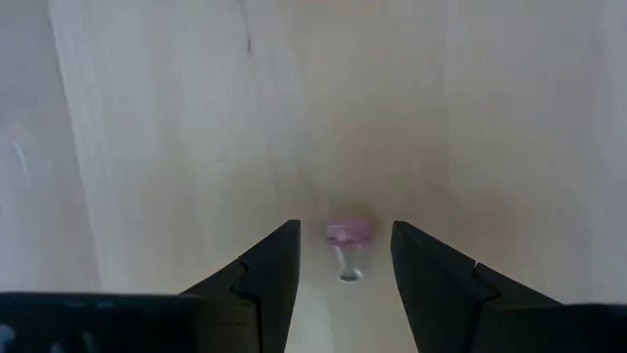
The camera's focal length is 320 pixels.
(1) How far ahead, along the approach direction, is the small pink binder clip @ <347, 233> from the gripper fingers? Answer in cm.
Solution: 1
